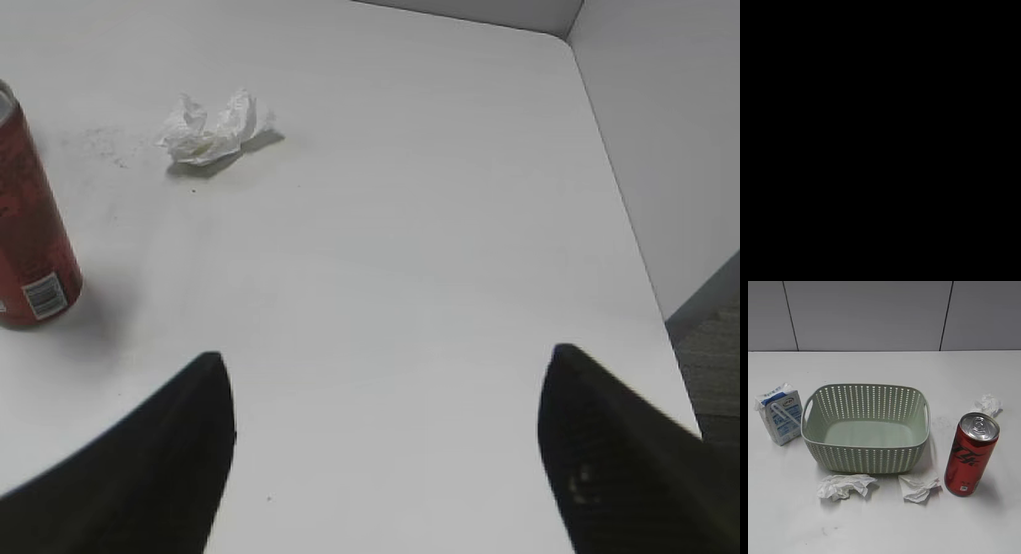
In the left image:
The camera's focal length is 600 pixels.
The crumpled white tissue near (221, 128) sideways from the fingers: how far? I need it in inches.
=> Left: 4.8 in
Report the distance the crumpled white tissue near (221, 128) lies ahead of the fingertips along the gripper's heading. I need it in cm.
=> Approx. 36.6 cm
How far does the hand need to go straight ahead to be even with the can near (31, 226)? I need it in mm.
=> Approx. 196 mm
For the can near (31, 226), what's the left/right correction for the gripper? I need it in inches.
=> Left: 7.0 in
